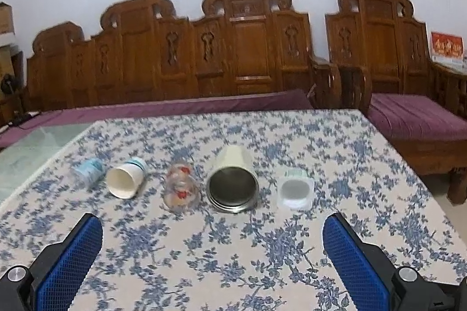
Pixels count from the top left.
In this image, the depth of the cup at x=123, y=179 is roughly 523 mm.
Measured end to end, the cup at x=123, y=179 is approximately 94 mm.
